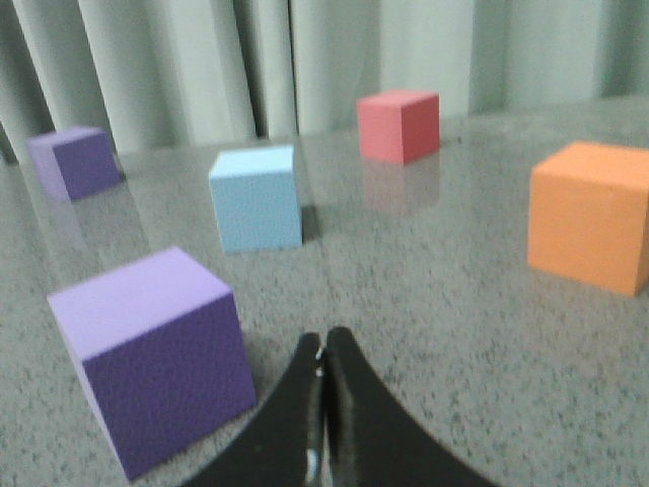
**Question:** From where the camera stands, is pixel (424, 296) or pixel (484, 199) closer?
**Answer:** pixel (424, 296)

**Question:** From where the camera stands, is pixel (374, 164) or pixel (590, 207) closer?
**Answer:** pixel (590, 207)

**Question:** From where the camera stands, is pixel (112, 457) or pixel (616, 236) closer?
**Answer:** pixel (112, 457)

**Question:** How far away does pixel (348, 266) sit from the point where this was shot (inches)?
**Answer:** 13.4

